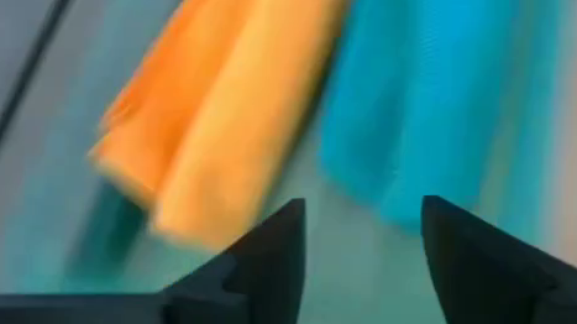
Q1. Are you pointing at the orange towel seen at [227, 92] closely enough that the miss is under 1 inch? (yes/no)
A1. no

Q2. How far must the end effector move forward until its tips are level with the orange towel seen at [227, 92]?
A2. 2.8 inches

